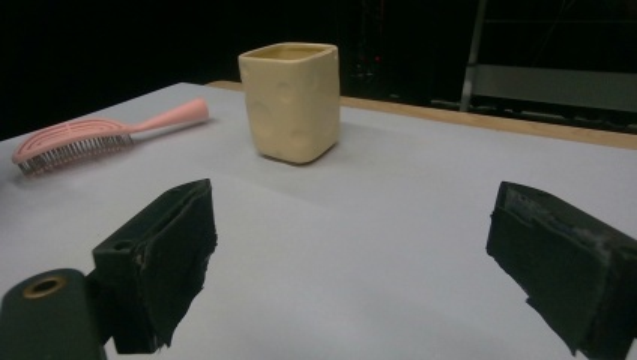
- How much distance separates the camera from the point at (x=498, y=174)?
- 31.4cm
- Which is at less depth: the point at (x=119, y=330) or the point at (x=398, y=156)?
- The point at (x=119, y=330)
- At what distance from the camera does the point at (x=385, y=57) appear?
- 185.4cm
- how far away is the point at (x=326, y=156) from the camera in this shot
- 36.6cm
- I want to know how far the point at (x=129, y=314) is from the camera.
- 6.3cm
- Distance between the point at (x=326, y=156) and the point at (x=398, y=156) please
- 7.9cm
- Let me know whether the point at (x=126, y=336) is farther from the camera than 3cm.
- Yes
